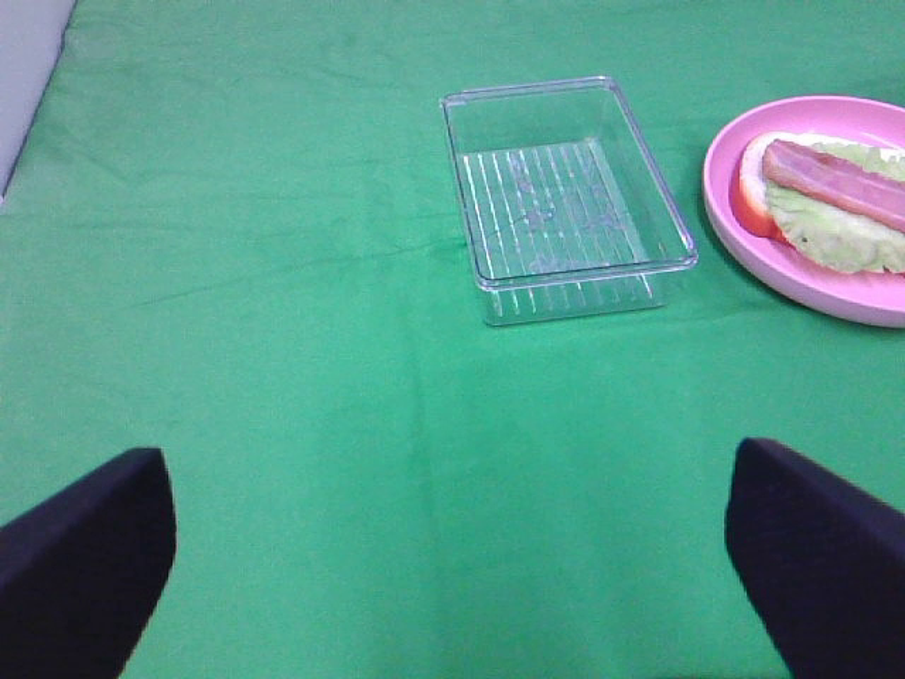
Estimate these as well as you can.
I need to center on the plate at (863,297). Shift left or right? Right
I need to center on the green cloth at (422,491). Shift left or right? Left
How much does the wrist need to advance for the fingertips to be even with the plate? 31.1 centimeters
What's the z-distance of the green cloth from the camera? 37.9 centimeters
